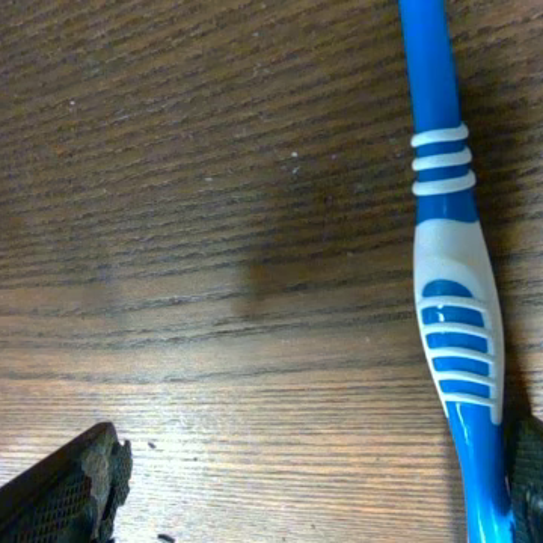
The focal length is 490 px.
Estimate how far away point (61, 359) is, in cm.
13.0
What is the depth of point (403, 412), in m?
0.10
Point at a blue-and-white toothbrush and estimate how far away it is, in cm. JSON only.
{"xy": [457, 303], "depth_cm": 7.9}
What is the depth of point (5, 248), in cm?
12.0
